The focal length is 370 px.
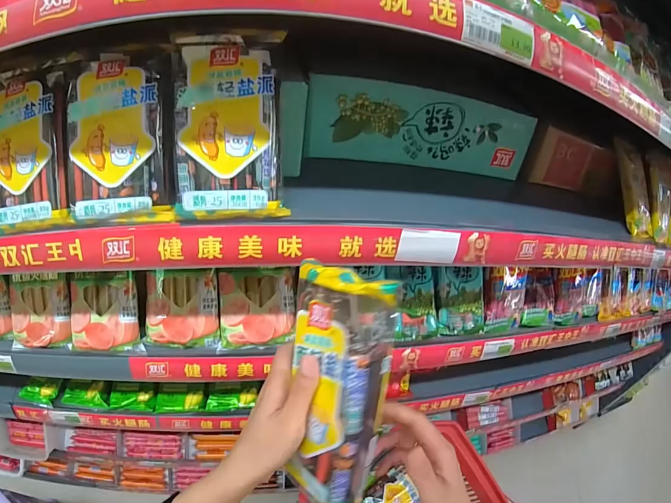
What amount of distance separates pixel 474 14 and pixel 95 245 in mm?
414

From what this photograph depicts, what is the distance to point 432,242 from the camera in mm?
418

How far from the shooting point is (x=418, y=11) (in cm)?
23.6

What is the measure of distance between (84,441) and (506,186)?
1.151m

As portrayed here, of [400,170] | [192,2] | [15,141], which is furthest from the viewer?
[400,170]

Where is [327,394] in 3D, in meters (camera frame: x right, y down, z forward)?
(-0.003, 0.108, 0.268)

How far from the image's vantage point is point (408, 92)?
45.0 centimetres

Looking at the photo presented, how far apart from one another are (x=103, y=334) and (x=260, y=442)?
33.8cm

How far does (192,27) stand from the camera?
295 millimetres

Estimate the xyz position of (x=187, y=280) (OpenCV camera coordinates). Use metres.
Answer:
(-0.214, 0.041, 0.509)

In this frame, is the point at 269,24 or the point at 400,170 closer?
the point at 269,24

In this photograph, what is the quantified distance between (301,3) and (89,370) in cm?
57.0

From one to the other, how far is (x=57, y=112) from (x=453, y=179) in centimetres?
54.3

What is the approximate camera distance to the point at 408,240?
0.409 m

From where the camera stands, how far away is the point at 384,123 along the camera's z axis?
47.1 centimetres

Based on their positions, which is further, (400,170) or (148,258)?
(400,170)

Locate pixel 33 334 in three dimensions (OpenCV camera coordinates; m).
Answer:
(-0.457, 0.120, 0.420)

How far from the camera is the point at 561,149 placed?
0.552 m

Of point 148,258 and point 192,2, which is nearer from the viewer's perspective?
point 192,2

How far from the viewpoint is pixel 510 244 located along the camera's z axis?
44.8 centimetres

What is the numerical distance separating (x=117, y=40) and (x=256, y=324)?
1.368 feet

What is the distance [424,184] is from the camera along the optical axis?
55.9 cm

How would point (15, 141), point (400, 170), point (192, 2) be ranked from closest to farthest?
point (192, 2) < point (15, 141) < point (400, 170)
